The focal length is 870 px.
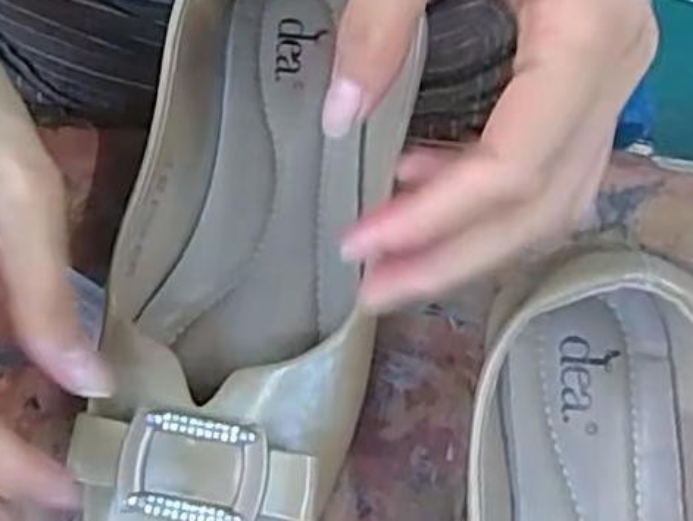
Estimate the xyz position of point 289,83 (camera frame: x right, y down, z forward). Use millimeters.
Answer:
(-22, -66, 317)

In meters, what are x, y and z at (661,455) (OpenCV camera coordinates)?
(0.095, 0.059, 0.291)

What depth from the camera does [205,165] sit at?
0.302m

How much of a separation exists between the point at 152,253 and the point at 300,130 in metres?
0.072

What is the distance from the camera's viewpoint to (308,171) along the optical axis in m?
0.310

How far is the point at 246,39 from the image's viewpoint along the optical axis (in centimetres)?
32.0

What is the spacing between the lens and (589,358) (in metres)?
0.296

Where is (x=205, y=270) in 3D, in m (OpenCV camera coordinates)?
(-0.050, 0.003, 0.297)

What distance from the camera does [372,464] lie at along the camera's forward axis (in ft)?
0.966

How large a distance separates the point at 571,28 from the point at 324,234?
13.1 cm

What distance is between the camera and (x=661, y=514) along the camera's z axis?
0.941ft

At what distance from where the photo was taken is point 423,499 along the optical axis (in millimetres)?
294

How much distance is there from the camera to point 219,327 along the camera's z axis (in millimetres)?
291

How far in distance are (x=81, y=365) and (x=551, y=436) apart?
151 mm

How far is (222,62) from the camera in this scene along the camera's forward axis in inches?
12.45
